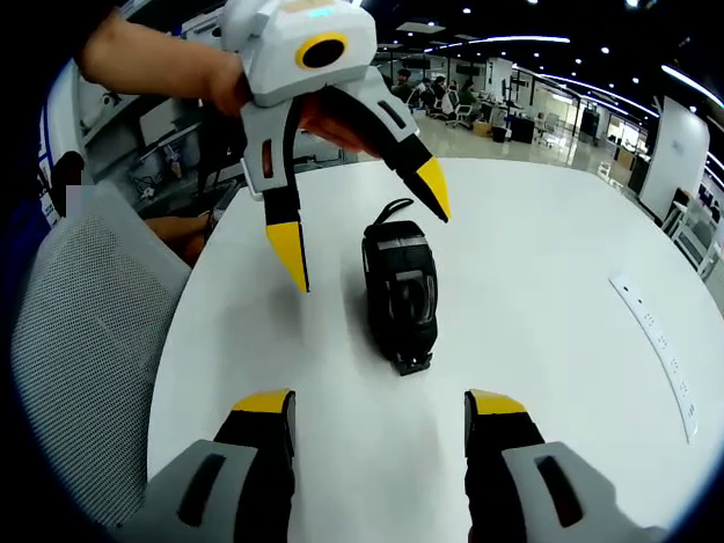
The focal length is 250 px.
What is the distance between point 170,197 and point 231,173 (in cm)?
38.5

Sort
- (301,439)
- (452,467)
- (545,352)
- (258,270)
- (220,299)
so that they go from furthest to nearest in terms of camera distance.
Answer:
(258,270) → (220,299) → (545,352) → (301,439) → (452,467)

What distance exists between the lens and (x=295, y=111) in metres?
0.135

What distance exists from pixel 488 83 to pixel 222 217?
6355mm

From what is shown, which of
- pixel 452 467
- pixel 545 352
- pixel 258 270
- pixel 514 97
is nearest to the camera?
pixel 452 467

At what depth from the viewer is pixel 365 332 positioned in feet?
0.680

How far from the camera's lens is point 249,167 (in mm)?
134

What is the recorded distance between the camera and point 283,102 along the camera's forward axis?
123 millimetres

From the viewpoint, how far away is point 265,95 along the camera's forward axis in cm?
10.5

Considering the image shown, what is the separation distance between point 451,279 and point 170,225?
92.4 cm

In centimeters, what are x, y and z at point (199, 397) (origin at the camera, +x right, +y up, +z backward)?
(-14.8, -11.1, -16.4)

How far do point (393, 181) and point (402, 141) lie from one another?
0.989 ft

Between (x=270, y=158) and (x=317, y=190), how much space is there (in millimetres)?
305

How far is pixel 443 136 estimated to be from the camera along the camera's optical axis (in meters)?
3.620

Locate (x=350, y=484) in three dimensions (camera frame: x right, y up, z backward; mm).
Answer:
(-10, -140, -117)

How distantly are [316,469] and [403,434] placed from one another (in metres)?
0.066

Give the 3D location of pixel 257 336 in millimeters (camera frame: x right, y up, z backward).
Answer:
(-99, -60, -212)

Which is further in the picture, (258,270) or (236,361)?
(258,270)

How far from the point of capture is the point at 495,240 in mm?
287

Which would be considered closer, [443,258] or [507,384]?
[507,384]

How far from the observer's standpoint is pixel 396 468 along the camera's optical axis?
124 mm

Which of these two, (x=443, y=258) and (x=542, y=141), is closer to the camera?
(x=443, y=258)

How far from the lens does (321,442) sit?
0.141 metres
